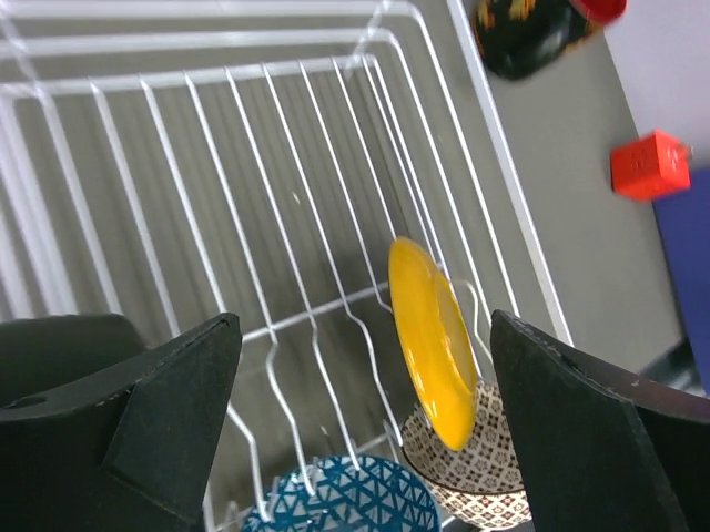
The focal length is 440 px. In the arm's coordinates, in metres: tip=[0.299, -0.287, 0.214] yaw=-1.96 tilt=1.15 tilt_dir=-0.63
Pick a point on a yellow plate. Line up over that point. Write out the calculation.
Yellow plate: pixel (433, 333)
Going straight down, the gripper lands at: (244, 345)
Error right in the image ≈ 0.087 m
Error up in the image ≈ 0.004 m
Image right, in the arm's axes = (cos(yaw), sin(yaw)) = (cos(-1.96), sin(-1.96)) = (-0.379, -0.925)
Image up, in the arm's axes = (-sin(yaw), cos(yaw)) = (0.925, -0.379)
Move = error right × image right + error up × image up = 0.087 × (-0.379, -0.925) + 0.004 × (0.925, -0.379) = (-0.029, -0.082) m
New position = tip + move = (0.299, -0.287) + (-0.029, -0.082) = (0.270, -0.369) m
Distance to move = √((-0.029)² + (-0.082)²) = 0.087 m
Already lined up (within 0.02 m)? 0.087 ≥ 0.02, so no
